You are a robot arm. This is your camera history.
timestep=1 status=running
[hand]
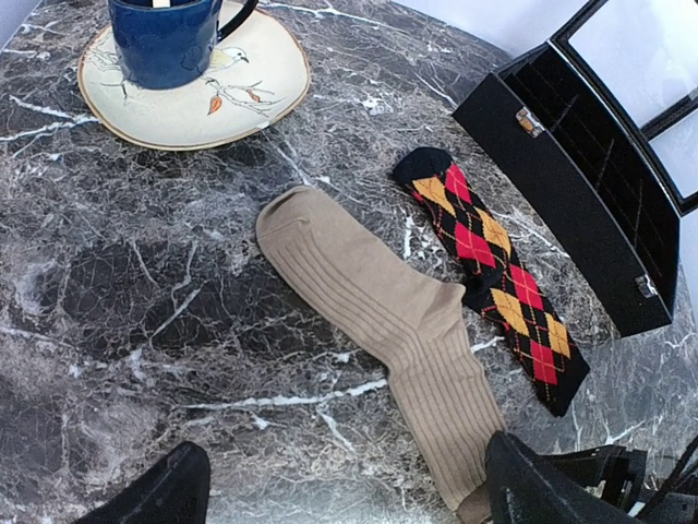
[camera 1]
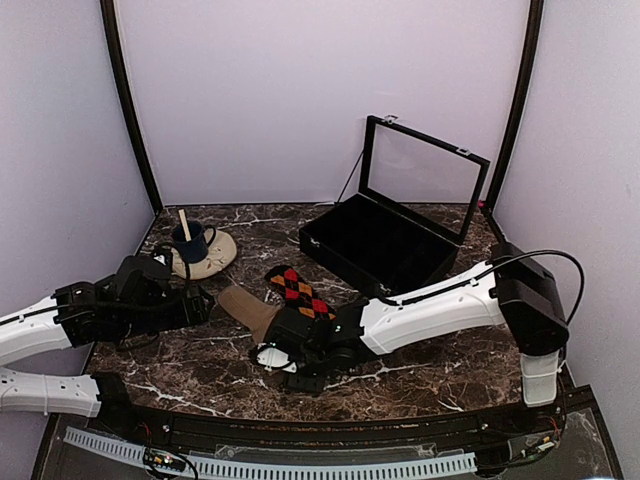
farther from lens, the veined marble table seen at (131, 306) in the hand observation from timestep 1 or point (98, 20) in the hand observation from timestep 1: point (98, 20) in the hand observation from timestep 1
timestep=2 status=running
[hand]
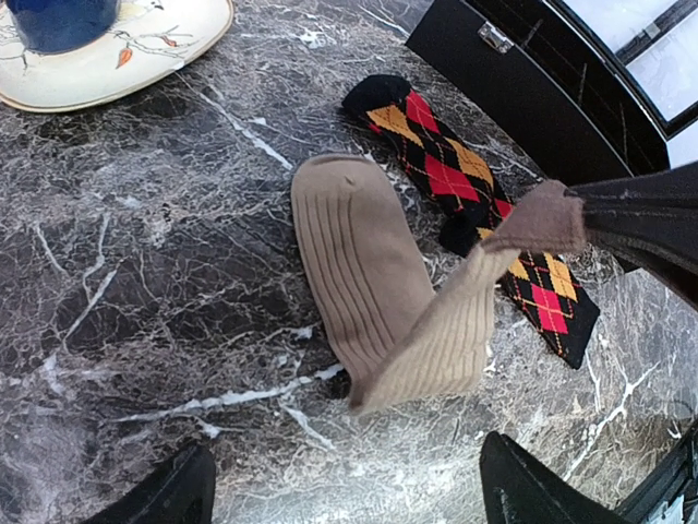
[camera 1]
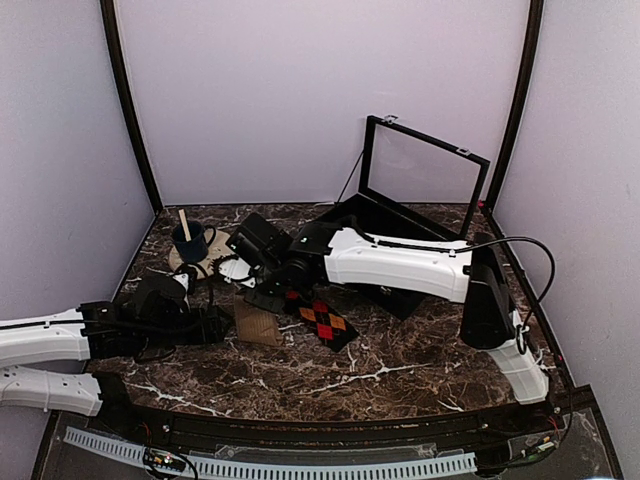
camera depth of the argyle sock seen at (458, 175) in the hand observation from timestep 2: 0.268 m
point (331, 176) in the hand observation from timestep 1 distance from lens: 0.299 m
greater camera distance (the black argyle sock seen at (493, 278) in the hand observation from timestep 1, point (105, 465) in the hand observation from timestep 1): the black argyle sock seen at (493, 278) in the hand observation from timestep 1
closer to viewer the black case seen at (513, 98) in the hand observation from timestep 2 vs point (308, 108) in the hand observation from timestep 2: point (308, 108) in the hand observation from timestep 2
